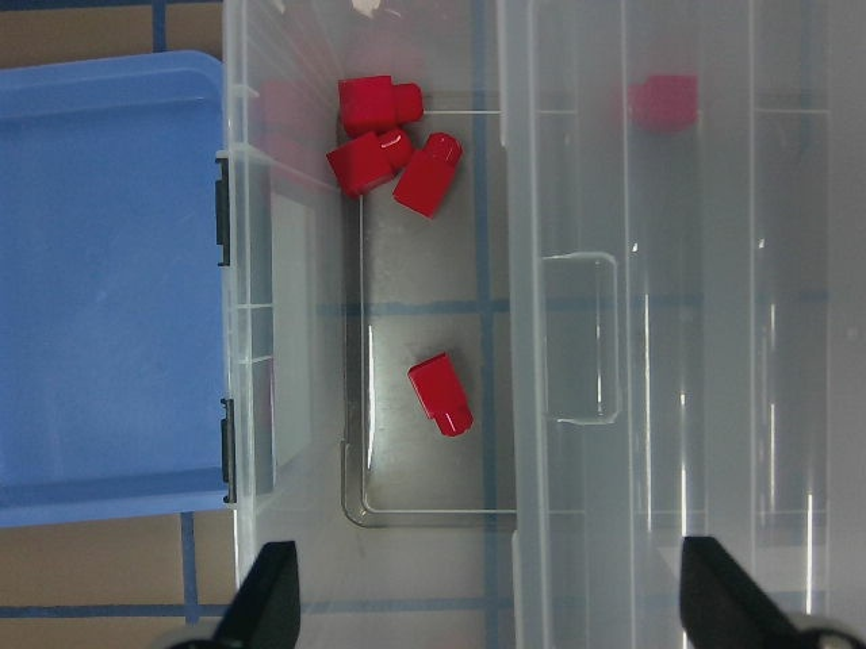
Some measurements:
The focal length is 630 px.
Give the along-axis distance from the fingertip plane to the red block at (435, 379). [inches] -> About 11.1 inches, forward only.
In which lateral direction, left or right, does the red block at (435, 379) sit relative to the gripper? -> Left, I think.
